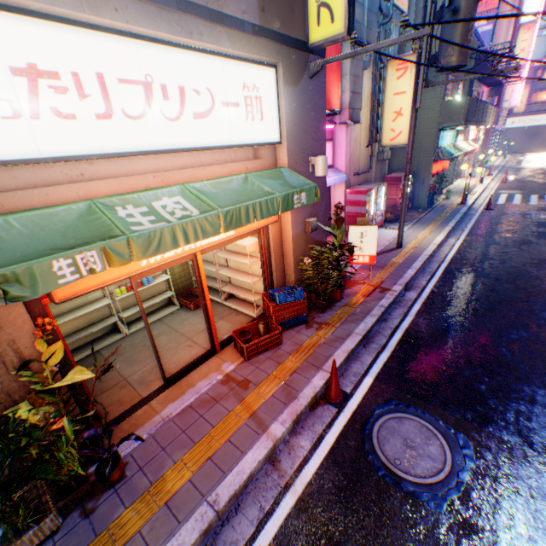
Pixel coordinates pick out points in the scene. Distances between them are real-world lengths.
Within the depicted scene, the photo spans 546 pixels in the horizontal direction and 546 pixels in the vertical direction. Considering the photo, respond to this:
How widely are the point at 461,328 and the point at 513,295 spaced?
2.49m

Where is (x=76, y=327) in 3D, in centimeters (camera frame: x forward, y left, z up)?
(633, 456, -126)

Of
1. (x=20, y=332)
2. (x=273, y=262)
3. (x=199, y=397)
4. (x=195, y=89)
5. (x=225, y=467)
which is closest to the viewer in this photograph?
(x=20, y=332)

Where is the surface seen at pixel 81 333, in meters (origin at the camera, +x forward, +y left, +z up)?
(6.21, 4.36, -1.39)

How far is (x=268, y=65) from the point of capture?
16.5 feet

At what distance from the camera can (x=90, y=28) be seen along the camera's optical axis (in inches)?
119

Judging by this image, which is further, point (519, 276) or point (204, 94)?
point (519, 276)

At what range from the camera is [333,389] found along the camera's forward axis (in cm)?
475

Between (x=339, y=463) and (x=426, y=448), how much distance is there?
131 cm

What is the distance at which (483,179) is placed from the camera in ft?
77.4

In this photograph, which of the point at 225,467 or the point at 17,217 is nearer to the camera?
the point at 17,217

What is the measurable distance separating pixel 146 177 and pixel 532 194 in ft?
78.5

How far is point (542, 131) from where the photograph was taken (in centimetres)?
4322

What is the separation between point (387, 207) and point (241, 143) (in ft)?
40.6

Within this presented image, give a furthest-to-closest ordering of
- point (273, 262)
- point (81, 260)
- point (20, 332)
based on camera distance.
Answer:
1. point (273, 262)
2. point (20, 332)
3. point (81, 260)

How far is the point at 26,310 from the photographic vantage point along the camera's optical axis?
3.24 meters

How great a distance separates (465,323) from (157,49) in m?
7.91

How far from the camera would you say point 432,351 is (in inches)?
226

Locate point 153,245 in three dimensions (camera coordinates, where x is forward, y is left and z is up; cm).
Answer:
(321, 141, 33)

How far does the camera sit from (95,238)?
300cm

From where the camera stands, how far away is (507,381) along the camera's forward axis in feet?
16.1

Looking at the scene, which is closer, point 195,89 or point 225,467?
point 225,467

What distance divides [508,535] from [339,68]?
11.6 m
